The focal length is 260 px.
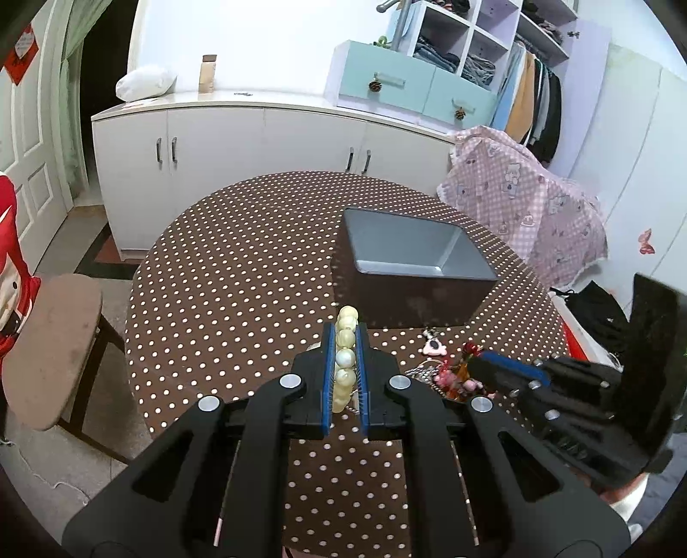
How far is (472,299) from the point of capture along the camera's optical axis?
0.23 metres

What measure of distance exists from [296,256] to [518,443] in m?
0.26

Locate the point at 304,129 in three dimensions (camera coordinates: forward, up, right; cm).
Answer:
(84.8, 48.0, -14.4)

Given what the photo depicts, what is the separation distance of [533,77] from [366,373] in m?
1.48

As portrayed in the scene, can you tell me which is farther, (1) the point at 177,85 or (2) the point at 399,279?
(1) the point at 177,85

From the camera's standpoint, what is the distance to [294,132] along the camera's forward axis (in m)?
0.85

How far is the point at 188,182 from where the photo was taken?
87.0cm

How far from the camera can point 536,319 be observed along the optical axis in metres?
0.29

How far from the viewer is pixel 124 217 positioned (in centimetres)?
87.7

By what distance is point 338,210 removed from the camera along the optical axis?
0.38m

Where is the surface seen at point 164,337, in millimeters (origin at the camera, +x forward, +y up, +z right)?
(172, -58, -146)

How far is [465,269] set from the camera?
0.27 metres

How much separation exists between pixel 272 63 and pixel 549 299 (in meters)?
1.42

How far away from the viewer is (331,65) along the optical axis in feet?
3.35

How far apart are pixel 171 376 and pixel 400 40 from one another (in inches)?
48.83

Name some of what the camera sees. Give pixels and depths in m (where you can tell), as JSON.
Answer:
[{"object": "gray box", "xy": [412, 266], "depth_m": 0.311}, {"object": "cream bead bracelet", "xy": [345, 360]}]

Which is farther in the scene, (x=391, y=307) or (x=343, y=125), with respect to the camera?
(x=343, y=125)

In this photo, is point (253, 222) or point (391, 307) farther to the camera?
point (253, 222)
